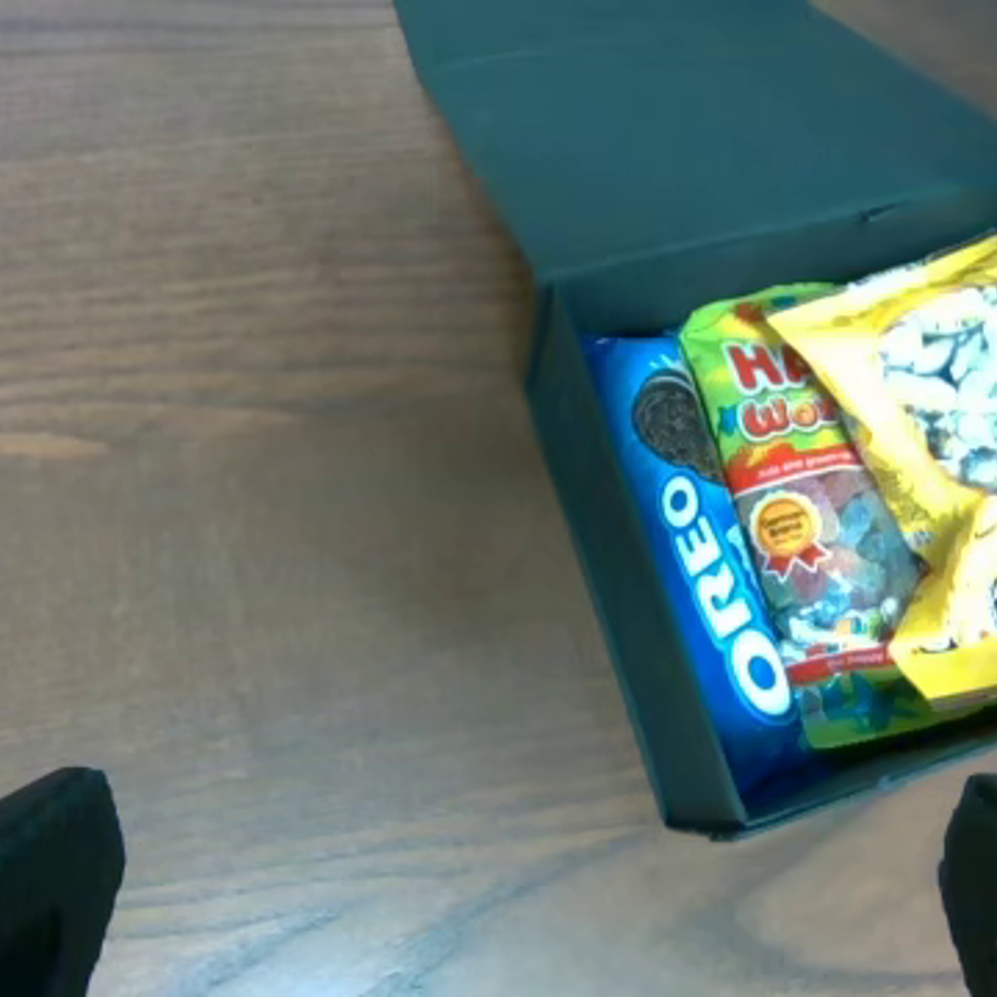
The Oreo pack near x=657, y=419 sits 32.1 cm from the camera.
Depth aside, aligning with the box near x=713, y=150 needs a move of 7.4 cm right and 4.0 cm up.
The forward offset of the box near x=713, y=150 from the gripper's fingertips along the gripper's axis is 30.5 cm.
Aligning the TCP with the Oreo pack near x=657, y=419 requires a shift to the right.
